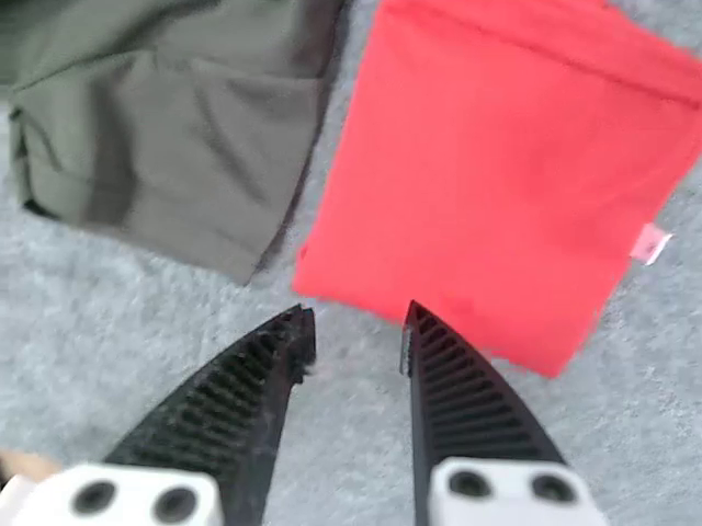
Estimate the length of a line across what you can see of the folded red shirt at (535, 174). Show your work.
Physical size: about 14.3 cm
Edges: (349, 112), (655, 214)
Size in pixels = sqrt((655 - 349)^2 + (214 - 112)^2) = 323 px
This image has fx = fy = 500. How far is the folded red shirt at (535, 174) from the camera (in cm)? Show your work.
Depth = focal length * physical size / size in pixels = 500 * 14.3 / 323 = 22.1 cm
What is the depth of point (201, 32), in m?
0.210
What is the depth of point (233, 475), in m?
0.082
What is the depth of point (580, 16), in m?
0.202
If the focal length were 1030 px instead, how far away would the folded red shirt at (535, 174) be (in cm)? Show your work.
Depth = focal length * physical size / size in pixels = 1030 * 14.3 / 323 = 45.6 cm
